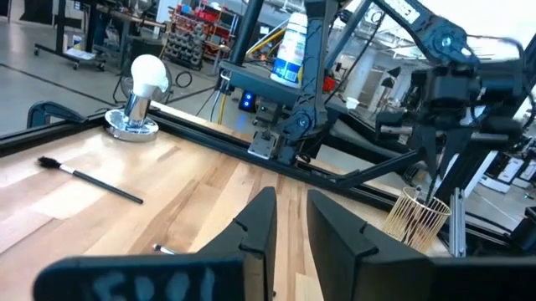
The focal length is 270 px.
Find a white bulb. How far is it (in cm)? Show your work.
Position in the image: (147, 69)
Edges: (147, 54), (150, 96)
Size in the image = sqrt((150 - 147)**2 + (96 - 54)**2) = 42 px
Physical size ~ 7.3 cm
Distance = focal length * physical size / size in the image = 270 * 7.3 / 42 = 46.9 cm
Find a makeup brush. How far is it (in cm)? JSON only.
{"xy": [48, 163], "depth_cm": 35.9}
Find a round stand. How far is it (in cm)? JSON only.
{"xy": [140, 134], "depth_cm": 50.3}
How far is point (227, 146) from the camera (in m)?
0.59
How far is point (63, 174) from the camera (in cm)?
35.5
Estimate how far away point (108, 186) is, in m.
0.36
